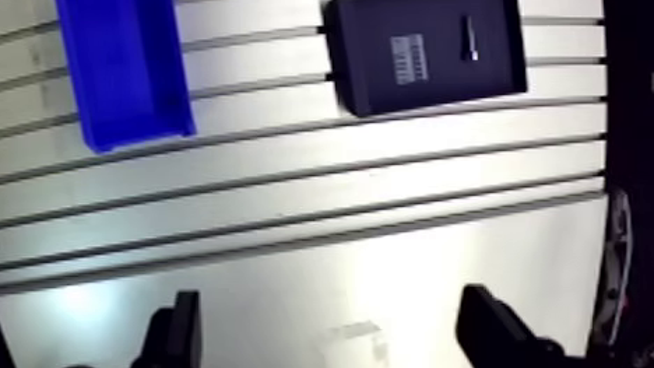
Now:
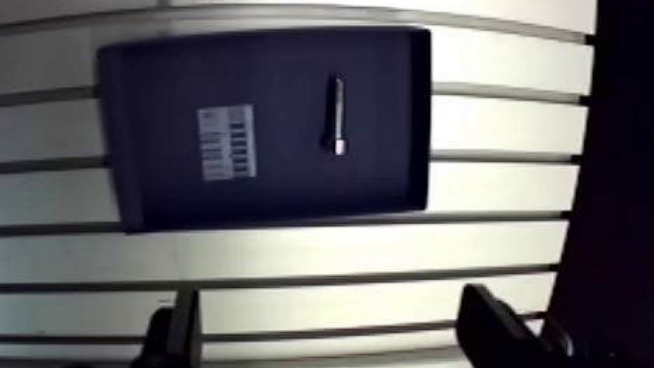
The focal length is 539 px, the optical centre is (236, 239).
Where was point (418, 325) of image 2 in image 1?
[527, 183]
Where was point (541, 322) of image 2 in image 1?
[602, 178]
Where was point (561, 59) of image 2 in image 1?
out of view
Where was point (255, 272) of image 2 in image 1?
[429, 147]
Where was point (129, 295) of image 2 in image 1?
[348, 174]
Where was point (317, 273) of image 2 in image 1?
[466, 146]
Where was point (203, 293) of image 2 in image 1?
[396, 167]
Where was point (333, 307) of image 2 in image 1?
[477, 171]
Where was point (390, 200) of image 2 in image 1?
[505, 89]
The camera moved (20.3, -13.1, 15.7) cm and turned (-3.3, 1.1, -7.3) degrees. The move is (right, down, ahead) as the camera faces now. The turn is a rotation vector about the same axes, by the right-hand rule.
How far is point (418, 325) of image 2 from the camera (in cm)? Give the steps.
Same point in image 1: (527, 183)
Lens distortion: too large to triangulate
Depth by eye ≈ 44.0 cm
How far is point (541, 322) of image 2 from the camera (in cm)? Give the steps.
Same point in image 1: (602, 178)
Lens distortion: too large to triangulate
Depth by eye ≈ 44.3 cm
